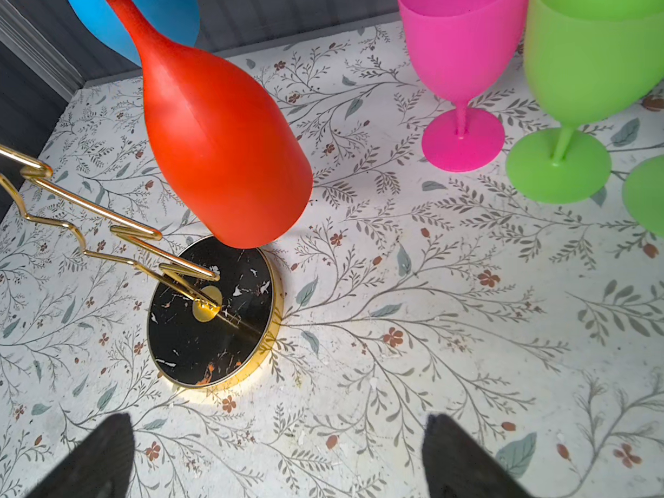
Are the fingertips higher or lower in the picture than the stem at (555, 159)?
lower
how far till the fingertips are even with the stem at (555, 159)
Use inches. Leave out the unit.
9.4
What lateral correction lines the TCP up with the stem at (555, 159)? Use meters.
right: 0.242
